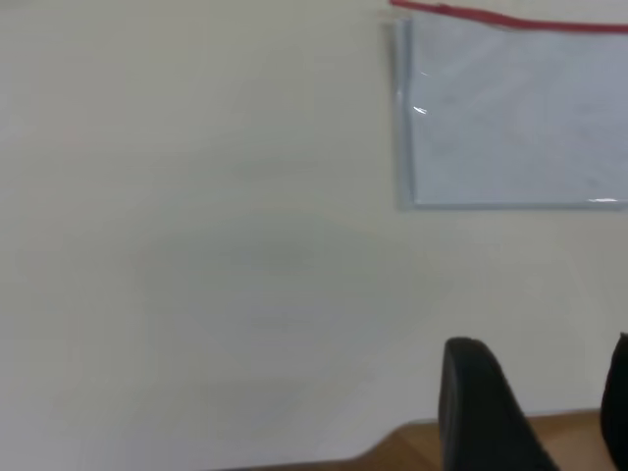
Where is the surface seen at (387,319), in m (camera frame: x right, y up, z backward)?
(0.057, -0.066, -0.512)

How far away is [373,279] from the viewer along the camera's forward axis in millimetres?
526

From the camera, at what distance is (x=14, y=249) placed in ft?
1.662

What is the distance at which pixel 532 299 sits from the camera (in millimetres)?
532

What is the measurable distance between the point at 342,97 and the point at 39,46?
30.1 cm

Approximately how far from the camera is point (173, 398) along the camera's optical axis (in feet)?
1.542

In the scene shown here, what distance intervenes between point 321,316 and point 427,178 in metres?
0.172

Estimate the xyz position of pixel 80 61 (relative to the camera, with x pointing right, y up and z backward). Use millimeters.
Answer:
(-233, 177, -591)

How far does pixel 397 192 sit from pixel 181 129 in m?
0.213

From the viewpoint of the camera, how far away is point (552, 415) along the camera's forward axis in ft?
1.612

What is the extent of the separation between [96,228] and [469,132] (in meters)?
0.360

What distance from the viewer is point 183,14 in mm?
626

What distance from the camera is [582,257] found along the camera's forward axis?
21.73 inches

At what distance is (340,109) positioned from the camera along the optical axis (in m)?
0.596

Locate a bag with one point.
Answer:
(471, 98)
